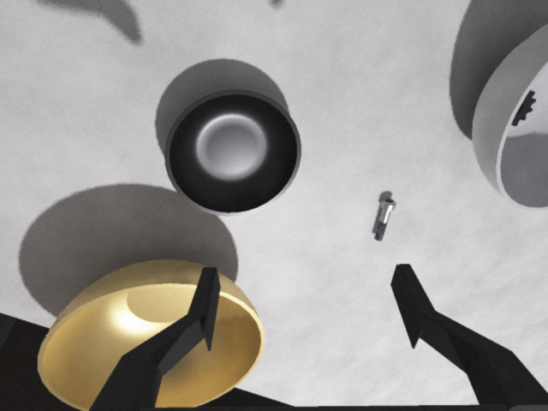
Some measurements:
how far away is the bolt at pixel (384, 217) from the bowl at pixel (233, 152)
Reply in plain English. Around 149 millimeters, point to point.
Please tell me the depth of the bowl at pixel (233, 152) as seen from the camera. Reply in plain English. Roughly 230 millimeters from the viewpoint.
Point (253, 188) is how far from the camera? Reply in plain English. 245 millimeters, roughly.
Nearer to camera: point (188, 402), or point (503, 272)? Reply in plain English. The closer one is point (188, 402).
